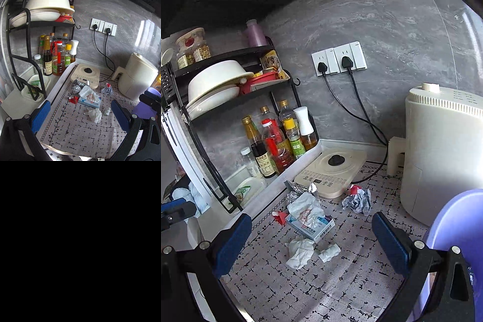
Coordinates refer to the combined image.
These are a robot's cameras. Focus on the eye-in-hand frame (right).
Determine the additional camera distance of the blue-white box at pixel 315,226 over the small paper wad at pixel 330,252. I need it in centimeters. 5.4 centimetres, approximately.
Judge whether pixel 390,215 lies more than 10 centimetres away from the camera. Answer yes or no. Yes
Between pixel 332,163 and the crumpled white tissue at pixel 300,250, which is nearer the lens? The closer one is the crumpled white tissue at pixel 300,250.
